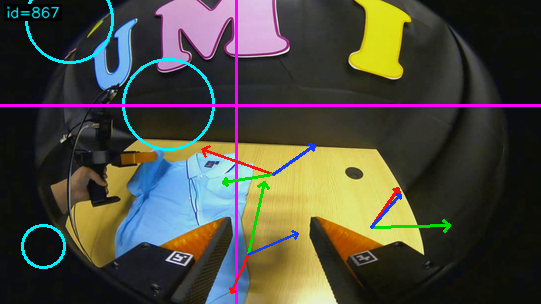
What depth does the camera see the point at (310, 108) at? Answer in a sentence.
Judging by eye, the point at (310, 108) is 40.8 cm from the camera.
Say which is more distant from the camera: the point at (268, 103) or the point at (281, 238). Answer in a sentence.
Of the point at (268, 103) and the point at (281, 238), the one sitting further away is the point at (268, 103).
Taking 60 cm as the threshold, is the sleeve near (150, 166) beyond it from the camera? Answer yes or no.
no
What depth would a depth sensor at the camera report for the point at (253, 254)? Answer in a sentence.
Along the camera's viewing axis, the point at (253, 254) is 22.9 cm out.
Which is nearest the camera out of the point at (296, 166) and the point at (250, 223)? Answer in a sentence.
Between the point at (296, 166) and the point at (250, 223), the one more in the foreground is the point at (250, 223).
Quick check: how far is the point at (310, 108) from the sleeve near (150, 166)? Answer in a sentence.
The point at (310, 108) and the sleeve near (150, 166) sit about 48.0 cm from each other.
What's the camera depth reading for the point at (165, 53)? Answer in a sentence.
The range from the camera to the point at (165, 53) is 27.8 cm.
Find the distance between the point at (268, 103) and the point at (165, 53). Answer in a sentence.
The estimated distance from the point at (165, 53) to the point at (268, 103) is 34.1 cm.
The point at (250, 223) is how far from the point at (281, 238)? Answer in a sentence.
In the real scene, the point at (281, 238) and the point at (250, 223) are separated by 6.9 cm, point to point.
